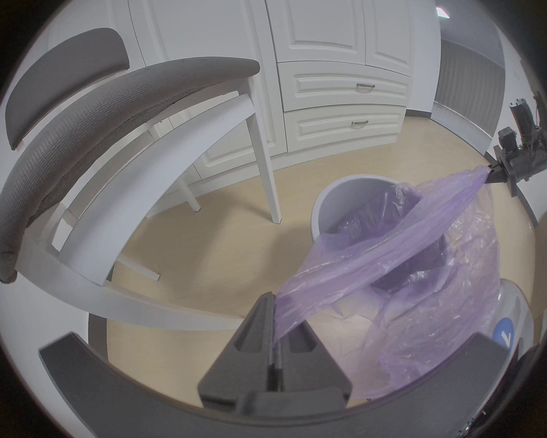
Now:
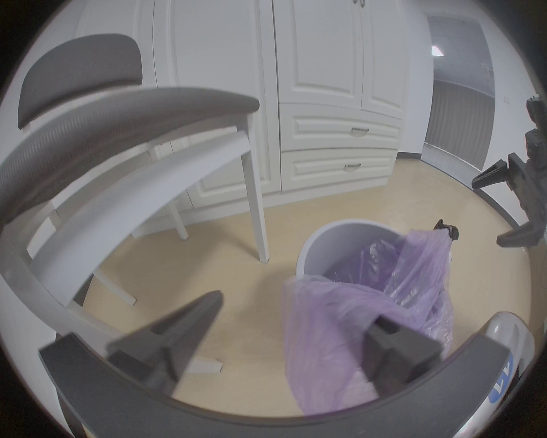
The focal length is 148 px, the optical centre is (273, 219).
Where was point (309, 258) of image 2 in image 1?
[321, 212]
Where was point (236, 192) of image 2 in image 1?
[242, 158]
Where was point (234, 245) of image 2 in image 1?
[246, 209]
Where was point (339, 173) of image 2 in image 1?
[346, 131]
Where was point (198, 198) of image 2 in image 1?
[205, 169]
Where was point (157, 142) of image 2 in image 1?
[157, 120]
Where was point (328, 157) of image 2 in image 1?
[334, 115]
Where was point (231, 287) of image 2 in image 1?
[248, 249]
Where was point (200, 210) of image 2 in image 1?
[209, 181]
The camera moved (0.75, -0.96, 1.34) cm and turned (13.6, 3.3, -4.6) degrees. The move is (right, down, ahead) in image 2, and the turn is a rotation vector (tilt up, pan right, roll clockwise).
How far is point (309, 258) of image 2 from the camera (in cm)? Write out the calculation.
In image 1: (321, 212)
Lens distortion: small
With the camera's turn undone = (321, 212) rotated by (-13.6, -3.3, 4.6) degrees = (312, 251)
Disparity in y = 251 - 258 = -7 px, too small to triangulate
Depth by eye ≈ 21.7 cm
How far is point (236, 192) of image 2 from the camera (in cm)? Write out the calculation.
In image 1: (242, 158)
Lens distortion: small
With the camera's turn undone = (242, 158) rotated by (-13.6, -3.3, 4.6) degrees = (239, 193)
Disparity in x = 239 - 236 = 3 px, too small to triangulate
Depth by eye ≈ 61.5 cm
